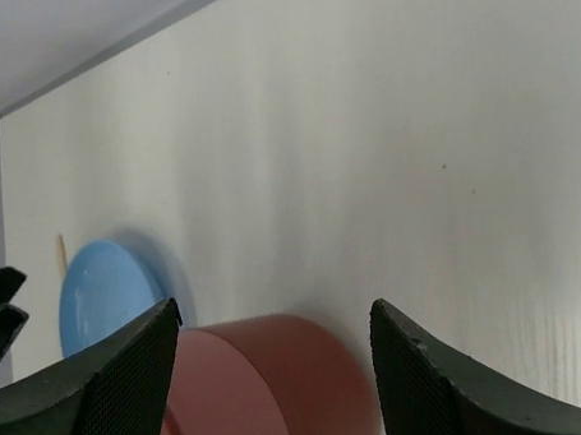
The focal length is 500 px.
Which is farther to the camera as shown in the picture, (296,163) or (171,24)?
(171,24)

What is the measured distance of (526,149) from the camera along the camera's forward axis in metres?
0.28

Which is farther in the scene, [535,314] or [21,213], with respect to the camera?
[21,213]

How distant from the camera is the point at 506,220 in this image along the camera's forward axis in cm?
28.2

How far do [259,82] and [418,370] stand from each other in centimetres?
33.9

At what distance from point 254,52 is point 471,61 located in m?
0.18

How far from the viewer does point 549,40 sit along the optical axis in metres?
0.27

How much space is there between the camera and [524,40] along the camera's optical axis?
0.911 feet

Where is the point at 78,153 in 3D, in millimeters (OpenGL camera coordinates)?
(-250, 75, -588)

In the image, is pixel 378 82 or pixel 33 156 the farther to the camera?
pixel 33 156

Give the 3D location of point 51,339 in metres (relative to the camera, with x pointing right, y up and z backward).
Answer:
(-0.308, -0.158, -0.632)

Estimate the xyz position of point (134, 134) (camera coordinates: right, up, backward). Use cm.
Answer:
(-15.9, 8.5, -51.2)

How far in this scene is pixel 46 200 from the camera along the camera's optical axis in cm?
64.1

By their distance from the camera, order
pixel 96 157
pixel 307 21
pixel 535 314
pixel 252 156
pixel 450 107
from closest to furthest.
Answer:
pixel 535 314
pixel 450 107
pixel 307 21
pixel 252 156
pixel 96 157

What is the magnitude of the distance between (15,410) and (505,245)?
26.7 cm

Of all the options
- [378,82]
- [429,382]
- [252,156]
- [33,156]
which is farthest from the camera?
[33,156]

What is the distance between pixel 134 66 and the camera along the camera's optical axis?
1.690ft

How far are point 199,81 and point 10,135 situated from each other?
1.368 feet

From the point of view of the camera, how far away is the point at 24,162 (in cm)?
68.3

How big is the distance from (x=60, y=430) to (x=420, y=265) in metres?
0.27

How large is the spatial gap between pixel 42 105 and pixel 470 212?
57.4 cm

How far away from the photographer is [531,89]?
0.28m

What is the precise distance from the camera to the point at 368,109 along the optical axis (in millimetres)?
339
